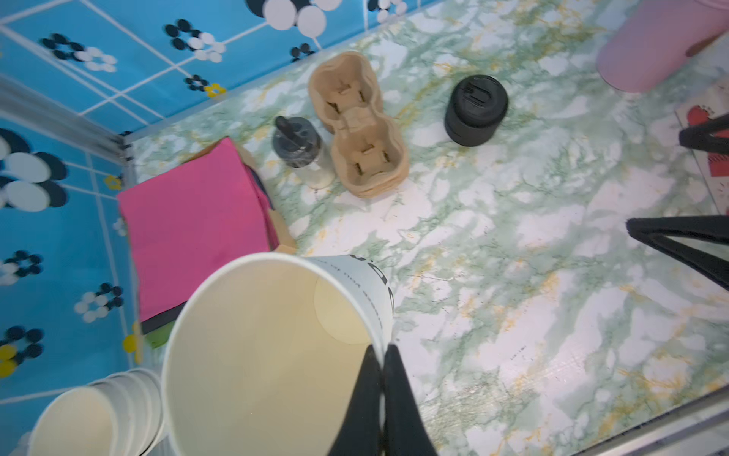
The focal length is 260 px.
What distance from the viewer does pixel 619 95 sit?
0.428 meters

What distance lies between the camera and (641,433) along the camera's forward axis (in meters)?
0.319

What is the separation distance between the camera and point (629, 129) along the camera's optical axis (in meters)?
0.412

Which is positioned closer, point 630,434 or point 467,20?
point 630,434

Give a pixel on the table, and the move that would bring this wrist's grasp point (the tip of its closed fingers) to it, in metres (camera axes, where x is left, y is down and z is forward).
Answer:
[513, 315], offset (-0.190, 0.090, 0.272)

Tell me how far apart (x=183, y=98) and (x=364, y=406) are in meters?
0.664

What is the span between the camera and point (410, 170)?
436 mm

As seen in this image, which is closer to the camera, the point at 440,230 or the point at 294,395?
the point at 294,395

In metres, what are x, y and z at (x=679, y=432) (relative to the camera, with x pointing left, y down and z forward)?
(-0.366, 0.258, 0.315)

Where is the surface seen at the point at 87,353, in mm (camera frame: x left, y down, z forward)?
(449, 204, 393)

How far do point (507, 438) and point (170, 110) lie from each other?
79.7 centimetres

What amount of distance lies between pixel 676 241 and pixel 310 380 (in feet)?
0.813

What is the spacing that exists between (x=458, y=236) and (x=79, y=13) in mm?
632

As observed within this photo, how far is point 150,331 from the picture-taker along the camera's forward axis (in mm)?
349

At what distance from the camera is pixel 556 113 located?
43.3 cm

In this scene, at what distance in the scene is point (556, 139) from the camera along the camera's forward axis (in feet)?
1.382

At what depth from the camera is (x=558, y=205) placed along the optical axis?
0.396 metres

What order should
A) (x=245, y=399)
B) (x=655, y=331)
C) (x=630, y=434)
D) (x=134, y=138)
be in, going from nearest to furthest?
(x=245, y=399)
(x=630, y=434)
(x=655, y=331)
(x=134, y=138)

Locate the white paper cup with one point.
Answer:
(253,355)
